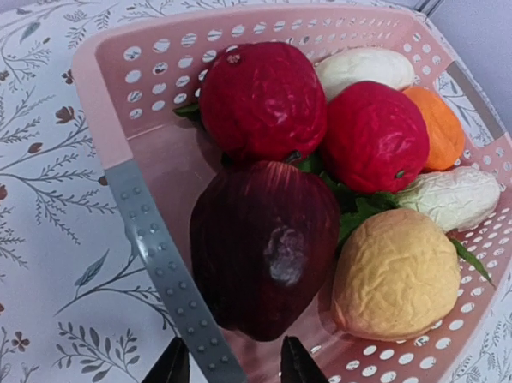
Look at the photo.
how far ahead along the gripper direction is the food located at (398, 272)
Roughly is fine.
Approx. 3 centimeters.
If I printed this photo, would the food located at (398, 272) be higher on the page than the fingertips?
Yes.
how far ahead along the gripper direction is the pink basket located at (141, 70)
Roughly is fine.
Approx. 9 centimeters.
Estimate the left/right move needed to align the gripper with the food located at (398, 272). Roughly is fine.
8 centimeters to the right, more or less.
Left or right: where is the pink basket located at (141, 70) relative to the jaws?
Left, as far as I can tell.
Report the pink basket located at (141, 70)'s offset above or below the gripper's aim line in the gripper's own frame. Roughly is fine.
Move the gripper 9 centimeters up.
